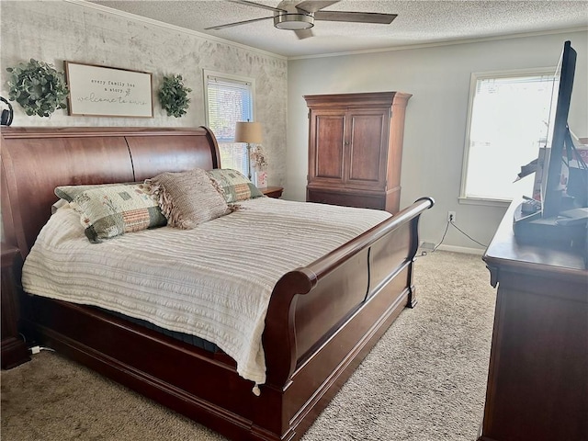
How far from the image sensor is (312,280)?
156 cm

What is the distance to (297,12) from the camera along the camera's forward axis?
241 centimetres

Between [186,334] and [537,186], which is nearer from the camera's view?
[186,334]

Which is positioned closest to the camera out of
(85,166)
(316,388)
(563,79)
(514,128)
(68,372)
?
(563,79)

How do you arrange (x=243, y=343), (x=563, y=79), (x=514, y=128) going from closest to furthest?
(x=563, y=79) → (x=243, y=343) → (x=514, y=128)

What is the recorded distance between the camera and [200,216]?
290cm

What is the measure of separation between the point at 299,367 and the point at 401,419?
66 cm

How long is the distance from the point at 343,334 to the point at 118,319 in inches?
49.4

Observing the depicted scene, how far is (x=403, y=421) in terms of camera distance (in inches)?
79.1

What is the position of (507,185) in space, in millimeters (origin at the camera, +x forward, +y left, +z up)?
(4461, -2390, 396)

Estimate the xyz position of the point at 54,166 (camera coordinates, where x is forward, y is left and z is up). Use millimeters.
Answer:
(2789, 1674, 376)

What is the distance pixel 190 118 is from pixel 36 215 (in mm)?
1939

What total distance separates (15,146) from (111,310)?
1.34m

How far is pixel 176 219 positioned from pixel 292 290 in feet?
4.91

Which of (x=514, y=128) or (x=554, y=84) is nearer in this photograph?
(x=554, y=84)

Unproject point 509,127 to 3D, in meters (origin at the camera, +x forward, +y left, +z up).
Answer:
(4.35, -2.35, 1.02)

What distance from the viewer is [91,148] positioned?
9.98 ft

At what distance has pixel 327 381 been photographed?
2109 mm

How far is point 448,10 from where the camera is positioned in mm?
3285

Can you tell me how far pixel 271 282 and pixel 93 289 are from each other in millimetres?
1134

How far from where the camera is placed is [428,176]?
4.84 metres

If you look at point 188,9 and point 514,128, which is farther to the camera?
point 514,128

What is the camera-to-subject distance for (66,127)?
9.87 feet
